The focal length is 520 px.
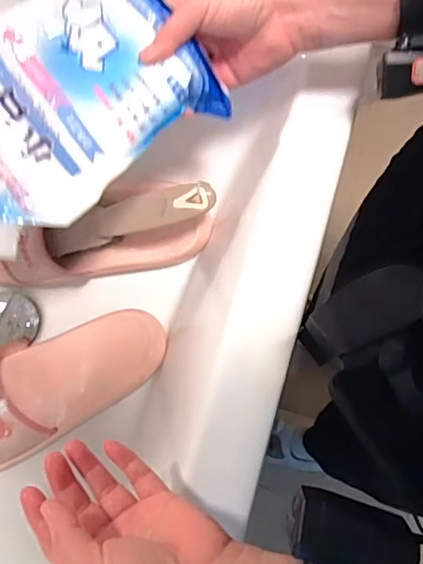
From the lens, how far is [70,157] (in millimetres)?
382

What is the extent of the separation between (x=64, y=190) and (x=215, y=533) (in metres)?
0.252

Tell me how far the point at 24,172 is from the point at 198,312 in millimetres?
242

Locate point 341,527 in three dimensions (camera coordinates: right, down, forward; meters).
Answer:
(0.070, 0.131, 0.280)

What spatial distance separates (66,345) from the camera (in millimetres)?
558

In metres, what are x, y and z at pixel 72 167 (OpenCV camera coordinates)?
(-0.100, -0.084, 0.386)

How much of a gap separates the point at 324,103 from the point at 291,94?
0.049m

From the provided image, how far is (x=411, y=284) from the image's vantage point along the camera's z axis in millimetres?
253

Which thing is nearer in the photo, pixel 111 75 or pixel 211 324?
pixel 111 75

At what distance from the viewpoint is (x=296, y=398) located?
1224 millimetres

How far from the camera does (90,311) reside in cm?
59.7

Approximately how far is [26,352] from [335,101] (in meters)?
0.391

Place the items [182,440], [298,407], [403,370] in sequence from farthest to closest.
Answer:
1. [298,407]
2. [182,440]
3. [403,370]

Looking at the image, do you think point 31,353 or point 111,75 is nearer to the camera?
point 111,75

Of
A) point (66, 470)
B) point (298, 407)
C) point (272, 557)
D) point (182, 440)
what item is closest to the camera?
point (272, 557)

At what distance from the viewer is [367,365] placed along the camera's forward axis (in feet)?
0.908

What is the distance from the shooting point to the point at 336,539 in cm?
27.7

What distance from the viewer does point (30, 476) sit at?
0.536 metres

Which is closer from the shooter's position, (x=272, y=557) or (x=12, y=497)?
(x=272, y=557)

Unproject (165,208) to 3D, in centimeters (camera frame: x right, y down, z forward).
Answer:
(-4.1, -6.8, 48.2)

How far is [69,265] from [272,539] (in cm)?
80.1

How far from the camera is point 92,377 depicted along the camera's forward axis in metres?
0.551

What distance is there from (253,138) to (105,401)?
302 millimetres
